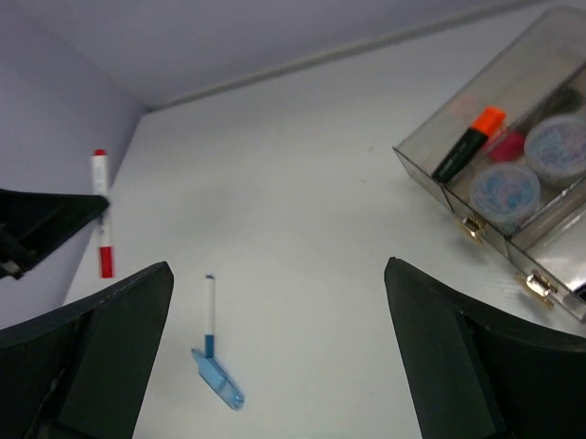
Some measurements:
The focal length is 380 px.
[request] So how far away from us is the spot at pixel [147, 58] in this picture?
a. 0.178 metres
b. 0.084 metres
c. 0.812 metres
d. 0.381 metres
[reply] c.
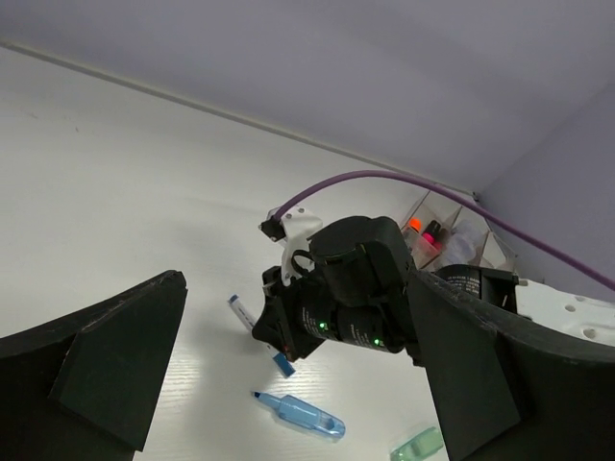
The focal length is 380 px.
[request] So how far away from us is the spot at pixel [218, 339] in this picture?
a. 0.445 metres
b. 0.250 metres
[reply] a.
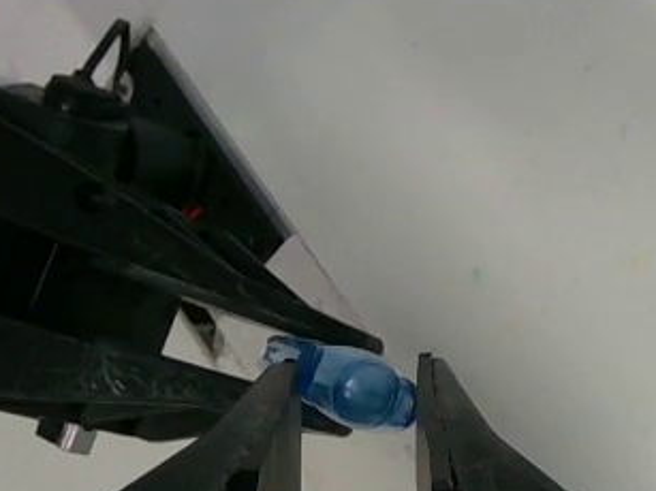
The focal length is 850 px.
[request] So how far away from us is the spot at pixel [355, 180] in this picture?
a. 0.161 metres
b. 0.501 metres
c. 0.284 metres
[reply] b.
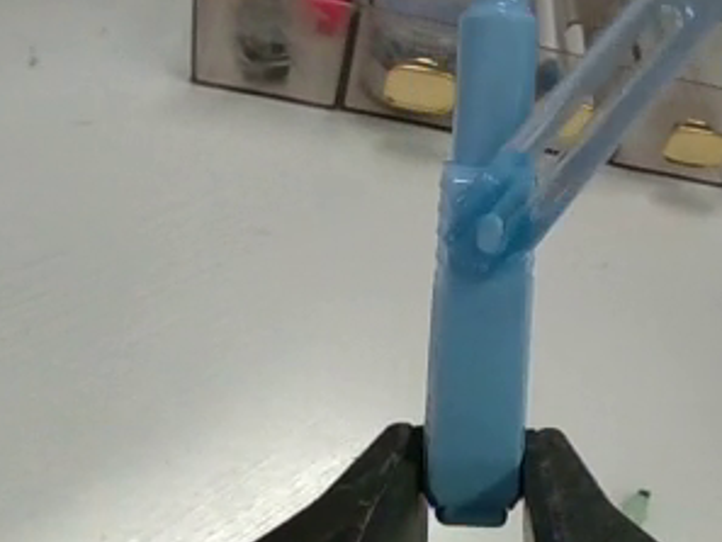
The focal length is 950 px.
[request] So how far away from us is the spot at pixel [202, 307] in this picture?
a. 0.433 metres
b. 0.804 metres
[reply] a.
